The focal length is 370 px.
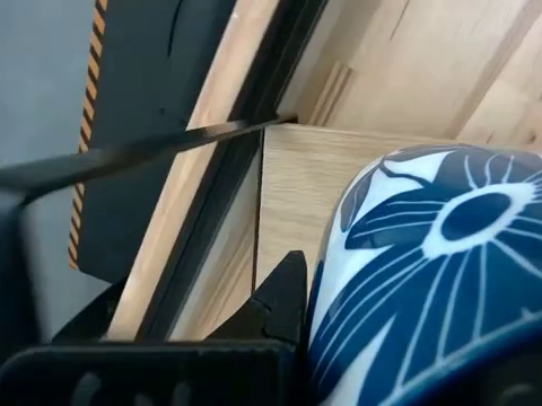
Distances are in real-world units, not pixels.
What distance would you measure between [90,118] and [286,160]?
1280 millimetres

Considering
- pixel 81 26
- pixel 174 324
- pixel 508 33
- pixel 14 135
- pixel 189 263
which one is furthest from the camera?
pixel 14 135

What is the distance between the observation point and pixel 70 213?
138.5 cm

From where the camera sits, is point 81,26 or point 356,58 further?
point 81,26

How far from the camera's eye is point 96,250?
1.415 m

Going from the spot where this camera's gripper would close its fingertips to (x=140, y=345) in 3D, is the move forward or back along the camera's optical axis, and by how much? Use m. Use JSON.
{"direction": "back", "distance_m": 0.073}

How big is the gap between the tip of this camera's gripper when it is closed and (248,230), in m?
0.129

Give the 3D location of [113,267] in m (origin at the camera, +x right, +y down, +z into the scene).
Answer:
(-0.600, 0.248, 1.422)

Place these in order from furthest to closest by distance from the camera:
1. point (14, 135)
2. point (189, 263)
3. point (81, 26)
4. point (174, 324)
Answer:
point (14, 135) → point (81, 26) → point (174, 324) → point (189, 263)

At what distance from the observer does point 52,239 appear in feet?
4.712

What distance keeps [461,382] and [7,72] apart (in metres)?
1.603

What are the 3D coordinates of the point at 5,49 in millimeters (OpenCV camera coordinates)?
(-881, -512, 1253)

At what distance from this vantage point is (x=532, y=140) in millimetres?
183

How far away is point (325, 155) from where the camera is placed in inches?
6.50

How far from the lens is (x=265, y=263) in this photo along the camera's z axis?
0.609ft

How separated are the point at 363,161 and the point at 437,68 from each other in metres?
0.071

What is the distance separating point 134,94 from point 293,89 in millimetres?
1121

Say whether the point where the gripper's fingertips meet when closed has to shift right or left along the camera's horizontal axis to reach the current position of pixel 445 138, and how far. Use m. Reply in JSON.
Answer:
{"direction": "right", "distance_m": 0.078}

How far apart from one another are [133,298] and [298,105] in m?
0.170

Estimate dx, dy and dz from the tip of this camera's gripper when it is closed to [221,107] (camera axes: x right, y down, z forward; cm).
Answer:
(-4.2, -7.1, 8.9)

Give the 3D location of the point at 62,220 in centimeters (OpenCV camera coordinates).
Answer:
(-77.8, 6.6, 140.1)

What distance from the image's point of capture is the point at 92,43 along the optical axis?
1179mm

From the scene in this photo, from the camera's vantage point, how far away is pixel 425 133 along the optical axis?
0.637 ft

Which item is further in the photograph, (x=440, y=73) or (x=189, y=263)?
(x=189, y=263)

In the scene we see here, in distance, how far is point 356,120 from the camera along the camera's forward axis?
20.0 centimetres

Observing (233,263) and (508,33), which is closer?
(508,33)

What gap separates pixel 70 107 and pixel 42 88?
11.3 cm
